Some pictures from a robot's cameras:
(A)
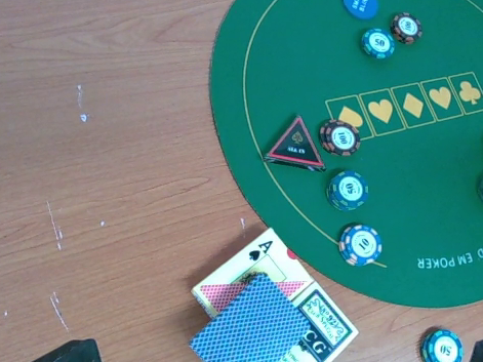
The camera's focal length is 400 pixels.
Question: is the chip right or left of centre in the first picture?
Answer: right

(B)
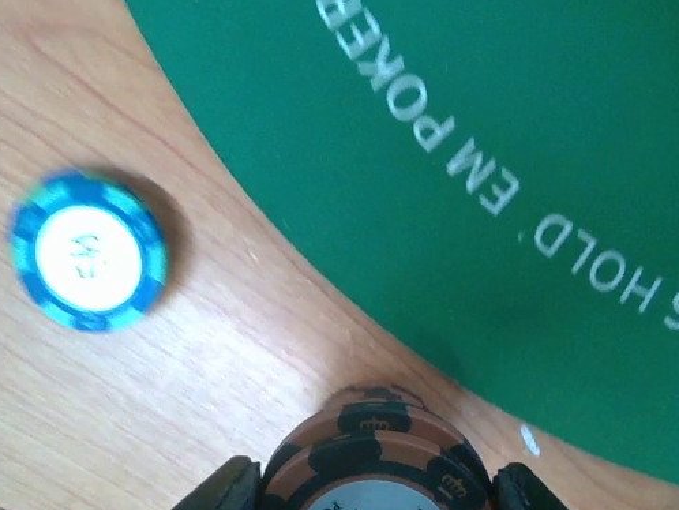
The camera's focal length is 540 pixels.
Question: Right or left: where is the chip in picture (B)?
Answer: left

